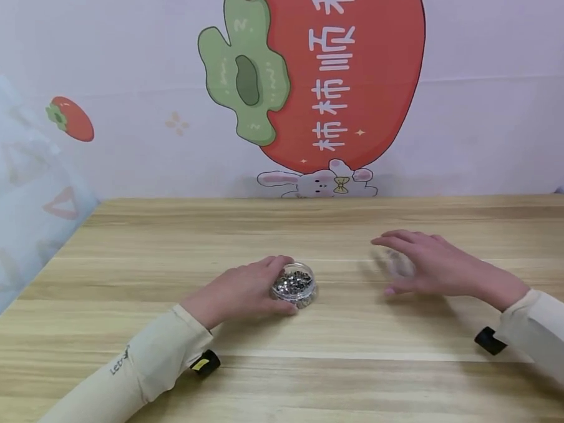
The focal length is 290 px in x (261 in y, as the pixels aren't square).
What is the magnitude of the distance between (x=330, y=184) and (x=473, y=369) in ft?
1.294

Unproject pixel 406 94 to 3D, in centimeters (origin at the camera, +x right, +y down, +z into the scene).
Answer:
(19.8, -20.7, 45.2)

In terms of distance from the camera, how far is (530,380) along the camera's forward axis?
328mm

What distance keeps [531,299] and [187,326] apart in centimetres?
36.0

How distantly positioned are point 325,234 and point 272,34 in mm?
365

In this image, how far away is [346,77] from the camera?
444 mm

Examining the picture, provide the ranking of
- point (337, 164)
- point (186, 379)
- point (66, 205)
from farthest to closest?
point (66, 205) > point (337, 164) > point (186, 379)

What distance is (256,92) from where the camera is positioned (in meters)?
0.471

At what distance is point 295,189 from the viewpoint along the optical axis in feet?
2.005

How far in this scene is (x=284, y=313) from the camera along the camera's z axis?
41.3 centimetres

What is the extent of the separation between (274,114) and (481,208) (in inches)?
17.45

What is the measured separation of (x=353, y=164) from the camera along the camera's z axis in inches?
21.64

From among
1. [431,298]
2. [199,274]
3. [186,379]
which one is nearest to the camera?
[186,379]

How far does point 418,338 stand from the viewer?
383 mm

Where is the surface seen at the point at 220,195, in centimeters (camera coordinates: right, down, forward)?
(-12.9, -3.8, 63.7)

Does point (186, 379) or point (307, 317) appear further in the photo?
point (307, 317)

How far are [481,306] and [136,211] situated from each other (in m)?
0.653

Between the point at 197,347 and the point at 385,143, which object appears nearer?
the point at 197,347

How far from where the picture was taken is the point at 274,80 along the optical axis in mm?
452

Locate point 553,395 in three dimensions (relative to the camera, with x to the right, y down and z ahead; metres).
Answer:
(0.308, 0.232, 0.314)

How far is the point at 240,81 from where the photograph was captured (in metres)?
0.467

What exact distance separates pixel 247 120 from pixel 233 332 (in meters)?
0.372

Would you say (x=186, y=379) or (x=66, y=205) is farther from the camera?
(x=66, y=205)
